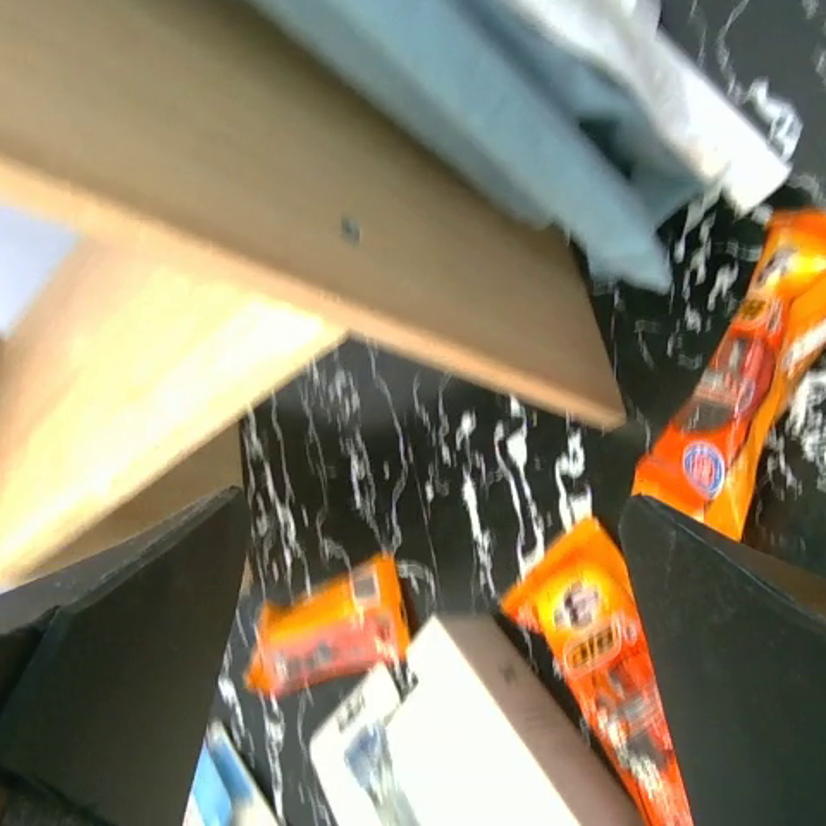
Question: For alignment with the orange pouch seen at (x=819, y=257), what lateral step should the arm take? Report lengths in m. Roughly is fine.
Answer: 0.17 m to the right

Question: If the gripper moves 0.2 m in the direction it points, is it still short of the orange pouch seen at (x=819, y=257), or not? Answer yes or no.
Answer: No

